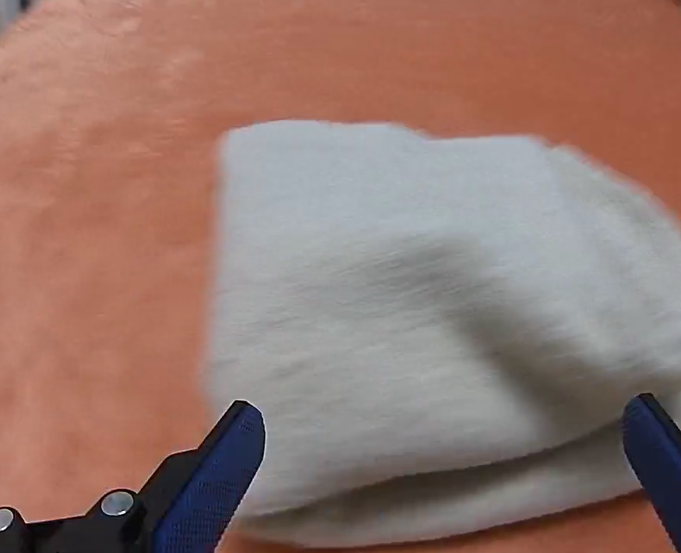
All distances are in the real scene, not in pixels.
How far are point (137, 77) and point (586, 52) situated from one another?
58.6 cm

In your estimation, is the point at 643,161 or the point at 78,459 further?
the point at 643,161

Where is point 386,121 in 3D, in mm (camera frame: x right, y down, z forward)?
(36, -134, 398)

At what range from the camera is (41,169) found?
0.357m

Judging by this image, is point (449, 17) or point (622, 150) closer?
point (622, 150)

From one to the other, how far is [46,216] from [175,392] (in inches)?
7.78

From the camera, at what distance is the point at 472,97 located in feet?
1.428

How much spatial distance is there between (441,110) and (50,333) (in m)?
0.366

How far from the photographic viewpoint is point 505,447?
15.7cm

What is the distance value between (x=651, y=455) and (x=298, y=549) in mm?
154

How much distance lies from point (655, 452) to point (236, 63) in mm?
511

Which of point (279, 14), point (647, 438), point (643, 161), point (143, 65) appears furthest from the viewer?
point (279, 14)

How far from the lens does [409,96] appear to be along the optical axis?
43.0cm

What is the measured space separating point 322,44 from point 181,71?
163 millimetres

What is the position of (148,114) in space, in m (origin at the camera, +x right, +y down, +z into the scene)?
(-0.187, -0.148, 0.410)

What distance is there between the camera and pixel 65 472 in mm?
197

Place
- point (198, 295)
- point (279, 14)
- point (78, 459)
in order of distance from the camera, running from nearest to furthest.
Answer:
point (78, 459), point (198, 295), point (279, 14)

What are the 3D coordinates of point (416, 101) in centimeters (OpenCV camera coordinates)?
(6.7, -16.3, 42.3)

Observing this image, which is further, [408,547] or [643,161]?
[643,161]

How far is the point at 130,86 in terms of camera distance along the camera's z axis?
0.449m

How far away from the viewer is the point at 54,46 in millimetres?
543

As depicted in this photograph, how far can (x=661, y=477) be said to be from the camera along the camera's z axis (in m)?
0.074

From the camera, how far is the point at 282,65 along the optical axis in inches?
18.53
